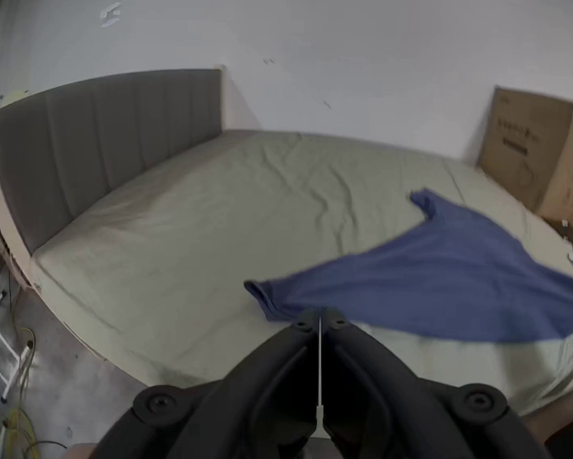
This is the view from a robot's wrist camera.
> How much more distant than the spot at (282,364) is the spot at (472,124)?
About 32.6 inches further away.
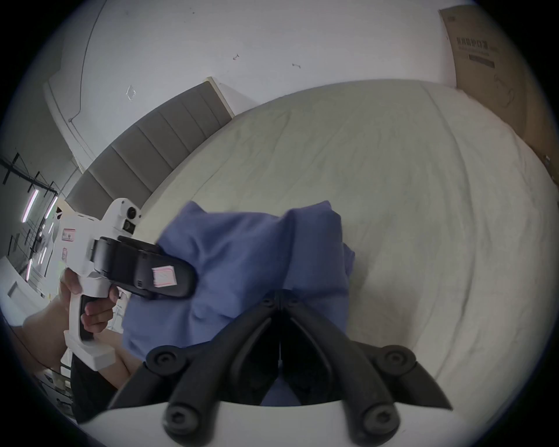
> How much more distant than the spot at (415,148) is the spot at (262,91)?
About 27.2 inches further away.
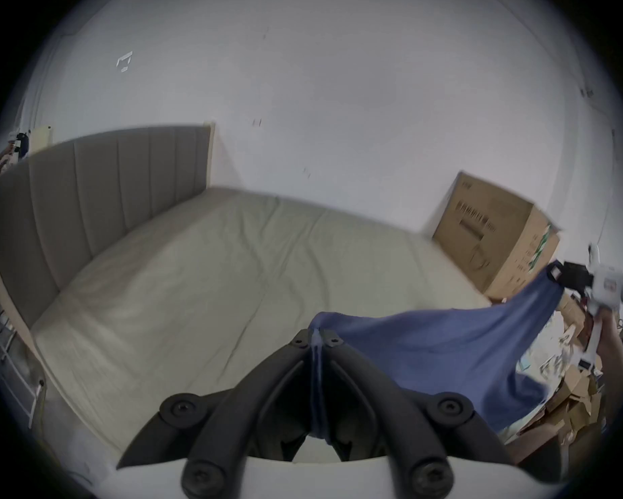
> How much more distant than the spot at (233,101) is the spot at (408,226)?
About 13.7 inches further away.
